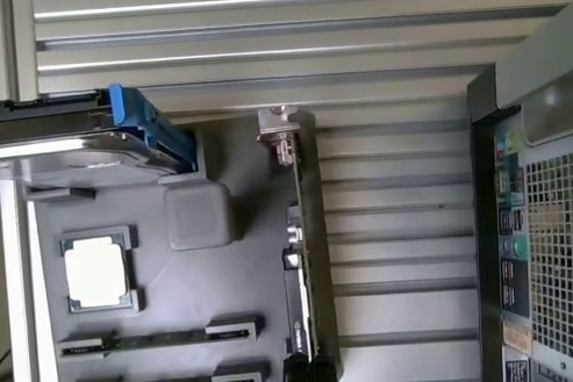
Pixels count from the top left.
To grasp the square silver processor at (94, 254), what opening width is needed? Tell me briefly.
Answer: It measures about 4.6 centimeters.
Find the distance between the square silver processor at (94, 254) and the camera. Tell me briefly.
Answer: Around 33.1 centimeters.
